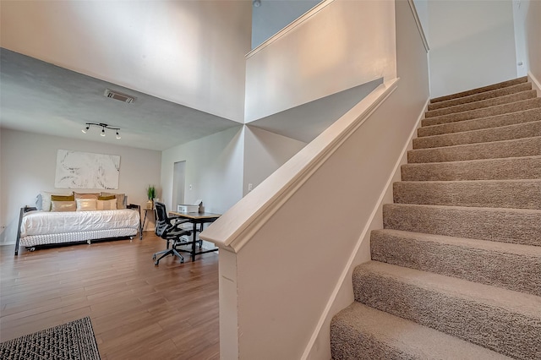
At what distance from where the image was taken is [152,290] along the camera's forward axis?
2.45 metres

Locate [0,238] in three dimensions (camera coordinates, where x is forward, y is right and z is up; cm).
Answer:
(430, -532, -116)

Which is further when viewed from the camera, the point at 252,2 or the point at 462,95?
the point at 252,2

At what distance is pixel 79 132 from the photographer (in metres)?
4.64

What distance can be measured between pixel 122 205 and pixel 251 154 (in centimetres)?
398

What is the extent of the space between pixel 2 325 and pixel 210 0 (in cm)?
452

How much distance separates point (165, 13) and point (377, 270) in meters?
3.78

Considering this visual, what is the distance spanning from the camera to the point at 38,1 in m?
2.07

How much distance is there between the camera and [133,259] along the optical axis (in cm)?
358

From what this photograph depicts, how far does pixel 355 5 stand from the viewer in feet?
8.02

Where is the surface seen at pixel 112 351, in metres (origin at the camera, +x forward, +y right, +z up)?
(1.52, -1.11, -1.20)

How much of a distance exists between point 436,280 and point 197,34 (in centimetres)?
391

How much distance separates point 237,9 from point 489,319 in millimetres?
4792

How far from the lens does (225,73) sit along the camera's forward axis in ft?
11.6

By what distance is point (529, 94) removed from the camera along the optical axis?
2139 millimetres

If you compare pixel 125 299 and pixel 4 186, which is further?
pixel 4 186

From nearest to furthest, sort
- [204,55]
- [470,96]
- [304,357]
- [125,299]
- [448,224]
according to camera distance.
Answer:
[304,357]
[448,224]
[125,299]
[470,96]
[204,55]

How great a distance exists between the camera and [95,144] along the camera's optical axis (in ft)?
18.0

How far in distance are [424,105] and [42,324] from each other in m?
4.70

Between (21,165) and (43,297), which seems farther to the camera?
(21,165)

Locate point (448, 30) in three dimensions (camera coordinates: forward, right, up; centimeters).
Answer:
(431, 352, 297)

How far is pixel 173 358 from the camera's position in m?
1.47

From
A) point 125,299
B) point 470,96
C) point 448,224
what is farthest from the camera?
point 470,96
